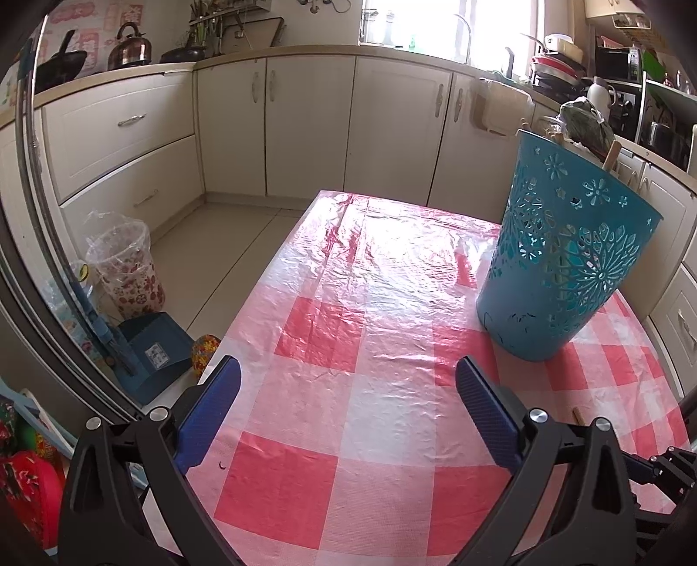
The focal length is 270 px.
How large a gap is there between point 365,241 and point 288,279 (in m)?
0.100

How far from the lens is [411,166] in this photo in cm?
100.5

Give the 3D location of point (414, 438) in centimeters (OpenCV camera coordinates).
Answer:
(4.0, 9.0, 13.4)

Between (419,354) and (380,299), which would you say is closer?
(419,354)

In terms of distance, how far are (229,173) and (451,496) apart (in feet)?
4.493

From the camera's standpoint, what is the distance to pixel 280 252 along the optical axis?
24.3 cm

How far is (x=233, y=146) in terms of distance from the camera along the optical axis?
1.044m

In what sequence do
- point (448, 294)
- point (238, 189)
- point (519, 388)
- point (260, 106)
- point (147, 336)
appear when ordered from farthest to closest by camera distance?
point (238, 189)
point (260, 106)
point (147, 336)
point (448, 294)
point (519, 388)

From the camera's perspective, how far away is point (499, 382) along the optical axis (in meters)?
0.165

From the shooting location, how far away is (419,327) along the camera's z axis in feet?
0.659

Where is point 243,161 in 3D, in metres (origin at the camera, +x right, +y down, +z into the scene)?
(-0.478, -0.564, 1.090)

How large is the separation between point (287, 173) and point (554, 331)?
1171mm

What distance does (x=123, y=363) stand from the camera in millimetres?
438

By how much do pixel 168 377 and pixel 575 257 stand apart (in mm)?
750

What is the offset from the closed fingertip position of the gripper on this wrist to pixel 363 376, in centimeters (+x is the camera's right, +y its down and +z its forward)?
(1.1, 2.5, 3.4)

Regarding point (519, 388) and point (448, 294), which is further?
point (448, 294)

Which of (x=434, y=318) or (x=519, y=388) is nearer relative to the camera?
(x=519, y=388)

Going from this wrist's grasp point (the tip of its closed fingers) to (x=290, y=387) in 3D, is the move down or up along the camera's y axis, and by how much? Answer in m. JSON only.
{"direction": "down", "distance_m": 0.028}

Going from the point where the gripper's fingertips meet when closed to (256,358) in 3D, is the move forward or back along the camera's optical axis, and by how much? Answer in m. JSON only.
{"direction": "forward", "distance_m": 0.032}

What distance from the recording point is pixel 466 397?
9.6 cm

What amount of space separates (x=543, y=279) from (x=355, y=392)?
0.472 feet

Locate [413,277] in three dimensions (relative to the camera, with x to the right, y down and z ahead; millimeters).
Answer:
(62, -5, 248)

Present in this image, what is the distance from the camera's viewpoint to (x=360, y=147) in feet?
3.246

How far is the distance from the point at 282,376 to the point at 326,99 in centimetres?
105.9

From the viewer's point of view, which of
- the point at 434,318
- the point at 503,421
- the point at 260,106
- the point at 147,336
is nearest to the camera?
the point at 503,421

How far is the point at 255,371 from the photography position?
15.5cm

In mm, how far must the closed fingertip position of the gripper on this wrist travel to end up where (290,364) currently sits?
52
